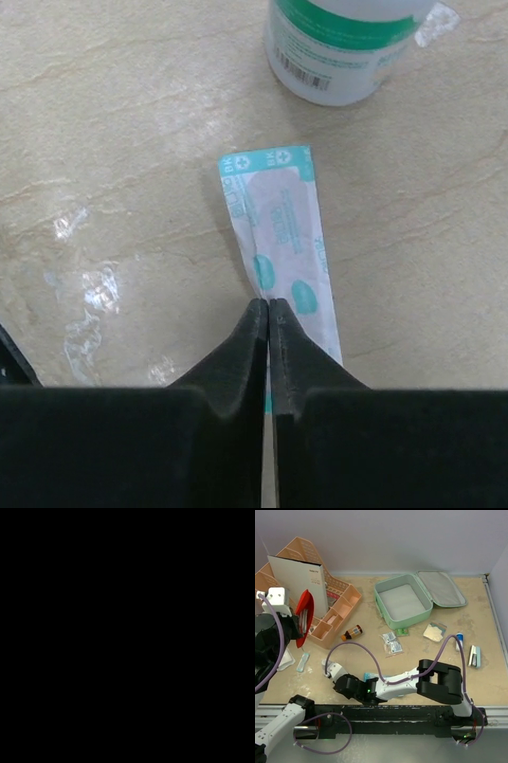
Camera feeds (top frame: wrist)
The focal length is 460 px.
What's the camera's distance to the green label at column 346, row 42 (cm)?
11.1
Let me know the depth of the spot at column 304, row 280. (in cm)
15.0
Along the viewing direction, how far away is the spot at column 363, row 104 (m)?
0.155
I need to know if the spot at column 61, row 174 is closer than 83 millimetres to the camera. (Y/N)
N
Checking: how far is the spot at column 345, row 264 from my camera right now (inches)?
6.1
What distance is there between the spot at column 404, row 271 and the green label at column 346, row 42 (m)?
0.077
